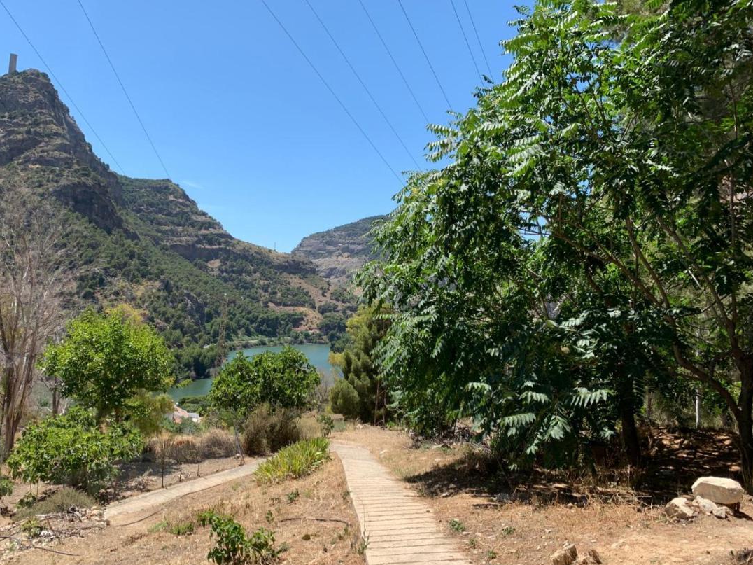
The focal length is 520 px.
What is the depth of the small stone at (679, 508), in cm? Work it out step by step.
Endpoints: (665, 511), (697, 511)
Actual span ~ 33.1 cm
Span in pixels = 697 - 665 = 32 px
Distance from the camera = focal length * actual span / span in pixels = 520 * 33.1 / 32 = 537.9 cm
